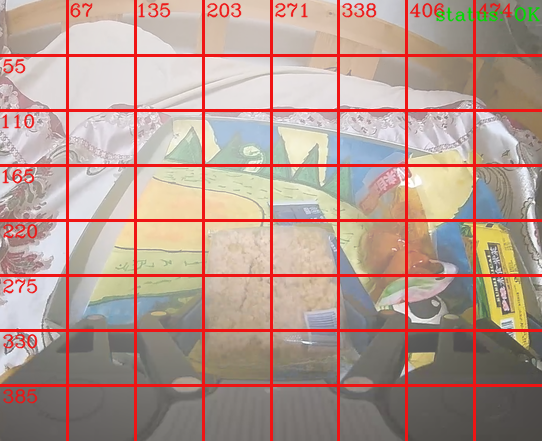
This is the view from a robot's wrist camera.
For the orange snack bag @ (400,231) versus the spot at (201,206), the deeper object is the spot at (201,206).
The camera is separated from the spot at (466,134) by 0.330 m.
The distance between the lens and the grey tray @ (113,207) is 0.212 m.
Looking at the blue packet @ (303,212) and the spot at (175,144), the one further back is the spot at (175,144).
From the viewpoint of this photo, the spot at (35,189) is 0.204 m away.
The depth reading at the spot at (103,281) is 0.188 m.
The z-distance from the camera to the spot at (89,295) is 0.174 m.
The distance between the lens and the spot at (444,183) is 0.288 m.
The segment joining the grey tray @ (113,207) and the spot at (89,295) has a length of 0.074 m.
